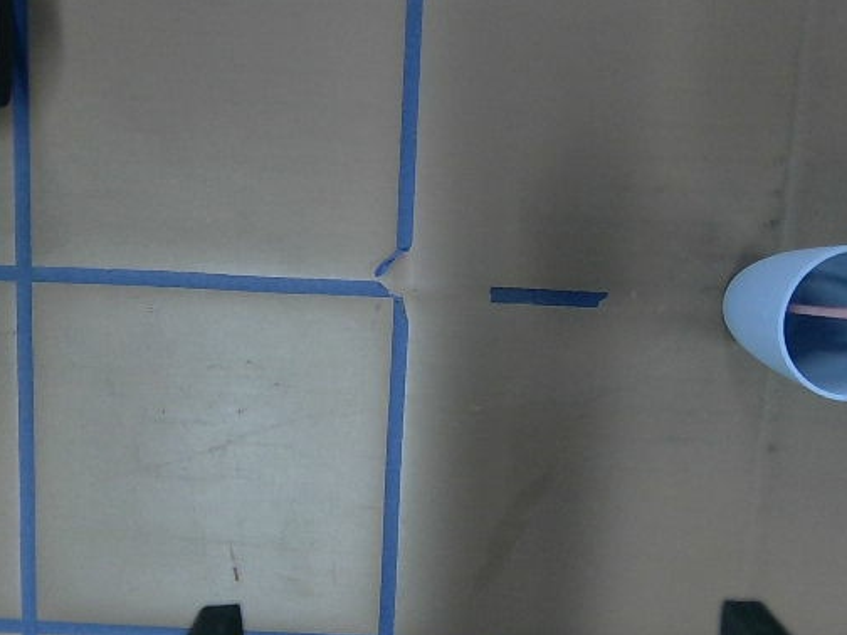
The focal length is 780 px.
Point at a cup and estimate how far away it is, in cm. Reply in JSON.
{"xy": [760, 313], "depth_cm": 42.5}
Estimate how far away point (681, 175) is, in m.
0.48
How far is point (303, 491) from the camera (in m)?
0.51
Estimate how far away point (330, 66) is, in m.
0.47
